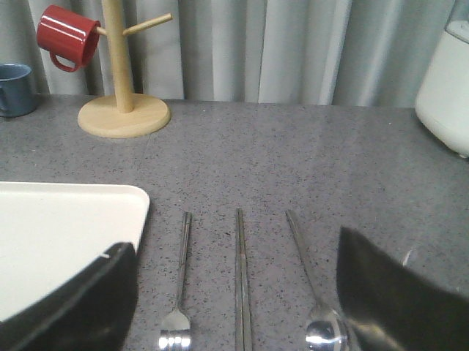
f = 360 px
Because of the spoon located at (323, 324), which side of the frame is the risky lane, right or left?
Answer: right
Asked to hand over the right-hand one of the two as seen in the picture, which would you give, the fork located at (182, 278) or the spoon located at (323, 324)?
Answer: the spoon
